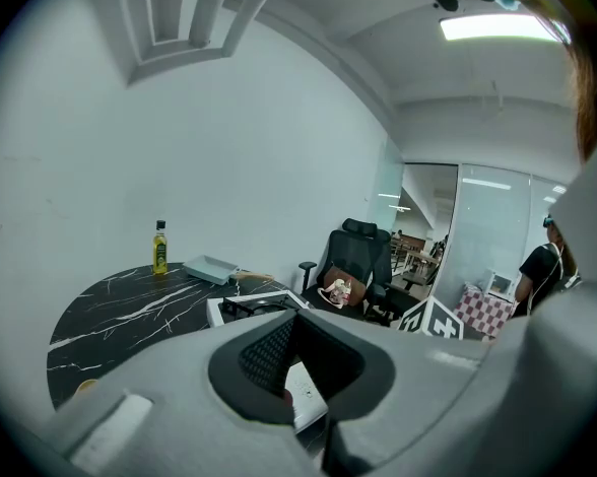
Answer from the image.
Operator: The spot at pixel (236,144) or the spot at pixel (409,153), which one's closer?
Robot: the spot at pixel (236,144)
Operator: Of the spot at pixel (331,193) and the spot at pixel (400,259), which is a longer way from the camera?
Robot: the spot at pixel (400,259)
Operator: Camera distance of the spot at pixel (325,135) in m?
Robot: 1.17m
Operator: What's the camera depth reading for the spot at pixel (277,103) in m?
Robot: 0.86m
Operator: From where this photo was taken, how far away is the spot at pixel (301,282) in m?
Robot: 1.46m
